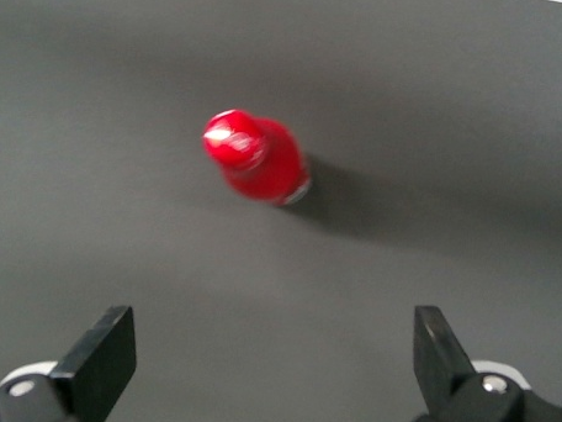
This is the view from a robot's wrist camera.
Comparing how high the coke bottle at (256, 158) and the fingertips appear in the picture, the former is higher.
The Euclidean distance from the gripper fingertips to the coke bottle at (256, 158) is 99 millimeters.
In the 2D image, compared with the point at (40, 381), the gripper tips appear higher.
